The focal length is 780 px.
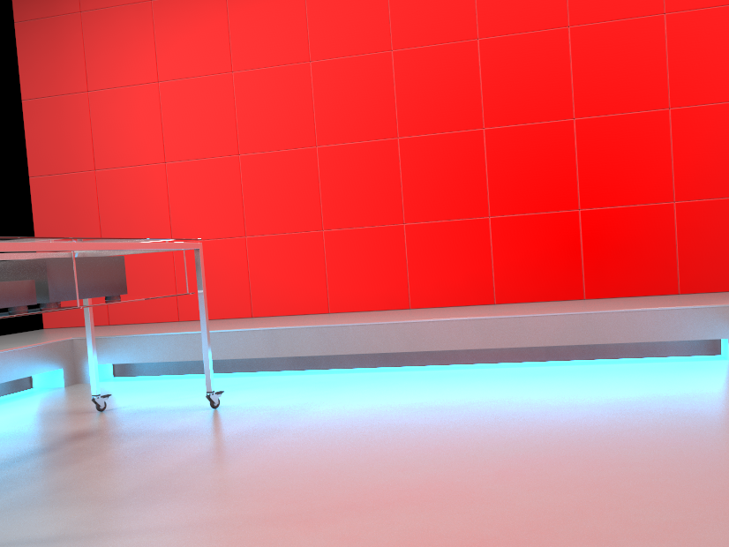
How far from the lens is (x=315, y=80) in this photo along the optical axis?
469cm

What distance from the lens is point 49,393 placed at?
4.02 m

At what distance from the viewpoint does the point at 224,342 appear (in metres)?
4.04

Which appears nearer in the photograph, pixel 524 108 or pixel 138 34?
pixel 524 108

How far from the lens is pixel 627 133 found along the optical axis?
4.22 meters

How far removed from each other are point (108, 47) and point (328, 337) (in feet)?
8.35

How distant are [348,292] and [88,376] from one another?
1514mm

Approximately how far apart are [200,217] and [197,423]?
2.24 metres

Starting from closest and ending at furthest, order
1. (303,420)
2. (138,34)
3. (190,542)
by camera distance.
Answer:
(190,542) < (303,420) < (138,34)

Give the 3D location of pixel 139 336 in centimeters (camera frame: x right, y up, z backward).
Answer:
(-119, -33, -417)

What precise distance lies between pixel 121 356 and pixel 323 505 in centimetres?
268

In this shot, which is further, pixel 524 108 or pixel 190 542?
pixel 524 108

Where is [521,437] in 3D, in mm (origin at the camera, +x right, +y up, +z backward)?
(468, -489, -2305)

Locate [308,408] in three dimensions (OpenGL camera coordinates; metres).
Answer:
(-0.22, -0.52, -3.05)

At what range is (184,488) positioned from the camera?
2.05 metres

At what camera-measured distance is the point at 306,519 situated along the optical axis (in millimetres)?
1720

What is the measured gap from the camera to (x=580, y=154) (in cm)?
429

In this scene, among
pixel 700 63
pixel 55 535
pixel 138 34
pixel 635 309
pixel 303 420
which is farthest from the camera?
pixel 138 34

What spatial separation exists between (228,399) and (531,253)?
1.93 m

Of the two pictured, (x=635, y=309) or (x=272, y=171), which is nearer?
(x=635, y=309)

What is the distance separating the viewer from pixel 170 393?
3679 millimetres

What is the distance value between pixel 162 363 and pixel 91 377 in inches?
41.7

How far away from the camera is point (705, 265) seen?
13.5 ft
